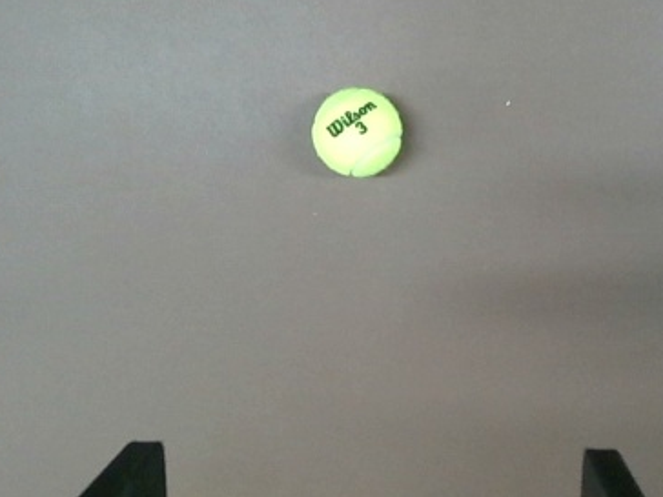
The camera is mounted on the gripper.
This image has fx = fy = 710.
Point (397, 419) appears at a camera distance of 62.3 cm.
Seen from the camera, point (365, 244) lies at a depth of 59.9 cm.
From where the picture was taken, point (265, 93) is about 58.7 cm away.
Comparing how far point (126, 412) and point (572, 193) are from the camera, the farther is point (126, 412).
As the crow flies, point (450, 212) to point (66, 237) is 32.8 cm.
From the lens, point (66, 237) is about 63.3 cm away.
